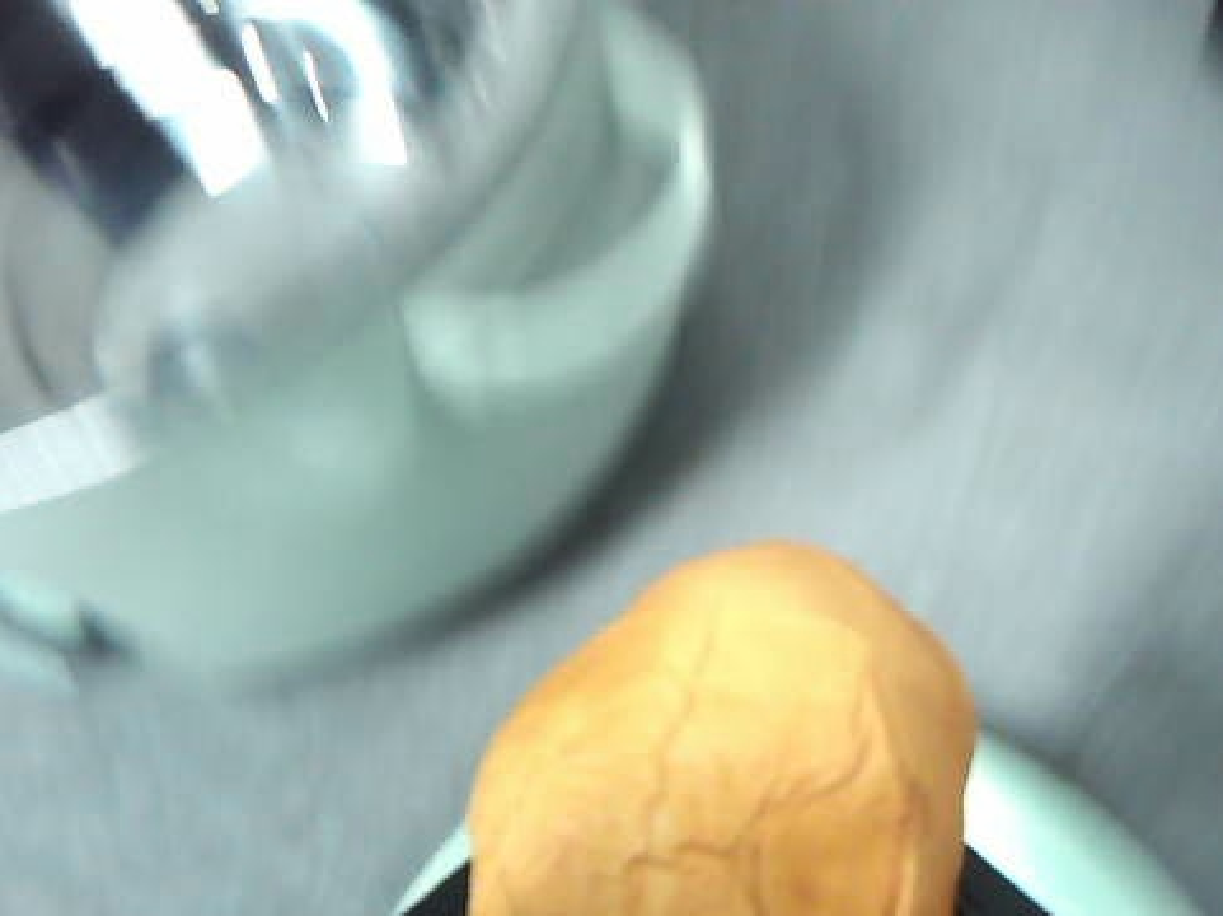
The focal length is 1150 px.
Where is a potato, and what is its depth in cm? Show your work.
Pixel: (715, 812)
Edge pixels: (473, 880), (953, 887)
Span in pixels = sqrt((953 - 473)^2 + (887 - 880)^2) = 480 px
Actual span: about 4.3 cm
Distance from the camera = focal length * actual span / span in pixels = 1150 * 4.3 / 480 = 10.3 cm
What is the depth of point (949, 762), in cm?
11.2
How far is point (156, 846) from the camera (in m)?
0.313
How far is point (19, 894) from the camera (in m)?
0.314
